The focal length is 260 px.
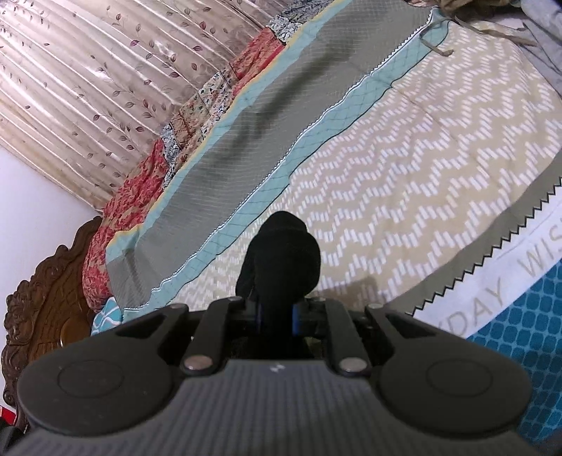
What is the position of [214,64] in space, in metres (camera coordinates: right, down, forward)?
(-0.307, -0.815, 1.114)

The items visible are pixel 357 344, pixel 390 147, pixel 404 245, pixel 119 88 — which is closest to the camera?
pixel 357 344

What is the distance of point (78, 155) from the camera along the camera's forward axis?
4.089 feet

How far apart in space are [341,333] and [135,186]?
51.45 inches

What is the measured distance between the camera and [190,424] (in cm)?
3.8

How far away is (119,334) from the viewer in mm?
66

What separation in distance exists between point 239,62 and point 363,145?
83.2 centimetres

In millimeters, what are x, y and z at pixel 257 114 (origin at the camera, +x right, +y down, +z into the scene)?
(-43, -266, 584)

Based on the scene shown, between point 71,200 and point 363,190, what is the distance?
182.2 cm

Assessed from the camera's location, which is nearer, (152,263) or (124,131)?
(152,263)

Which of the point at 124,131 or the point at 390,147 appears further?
the point at 124,131

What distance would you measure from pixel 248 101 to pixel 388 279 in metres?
0.553

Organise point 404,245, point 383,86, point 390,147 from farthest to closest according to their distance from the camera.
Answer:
point 383,86, point 390,147, point 404,245

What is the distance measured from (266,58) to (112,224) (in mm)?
975

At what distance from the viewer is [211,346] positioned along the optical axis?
6.3cm

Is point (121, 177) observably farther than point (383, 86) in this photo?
Yes

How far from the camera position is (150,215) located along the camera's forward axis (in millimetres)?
869

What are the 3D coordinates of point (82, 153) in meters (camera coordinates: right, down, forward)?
(-1.186, -0.451, 1.245)

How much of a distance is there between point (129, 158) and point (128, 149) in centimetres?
5.3

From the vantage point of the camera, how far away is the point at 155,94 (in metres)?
1.128

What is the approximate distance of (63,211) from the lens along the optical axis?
4.214 feet

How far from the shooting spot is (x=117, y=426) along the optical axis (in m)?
0.032

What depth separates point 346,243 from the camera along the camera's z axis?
0.265 meters
